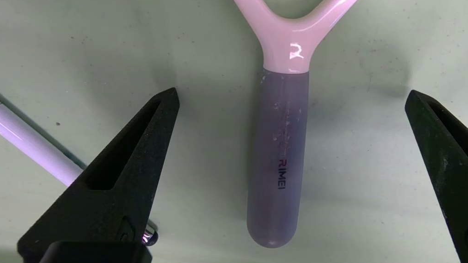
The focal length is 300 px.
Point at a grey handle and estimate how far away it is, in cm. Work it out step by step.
Pixel: (282, 115)
Edge pixels: (252, 156), (303, 161)
Span in the image = sqrt((303 - 252)^2 + (161 - 156)^2) = 51 px
Real span: about 2.3 cm
Depth = focal length * real span / span in the image = 300 * 2.3 / 51 = 13.5 cm
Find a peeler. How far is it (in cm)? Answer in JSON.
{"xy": [290, 37], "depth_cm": 11.6}
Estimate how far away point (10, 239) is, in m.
0.169
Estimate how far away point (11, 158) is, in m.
0.145
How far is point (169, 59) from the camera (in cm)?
12.7
